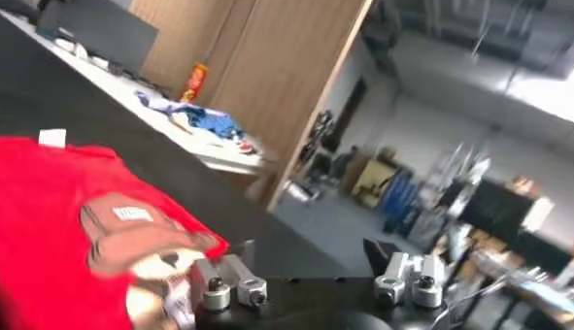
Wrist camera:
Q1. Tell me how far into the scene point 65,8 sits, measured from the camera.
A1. 1.37 metres

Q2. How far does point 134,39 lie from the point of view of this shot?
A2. 1.45 metres

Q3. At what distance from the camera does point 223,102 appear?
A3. 1.63 metres

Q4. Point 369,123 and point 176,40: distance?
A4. 3.44 metres

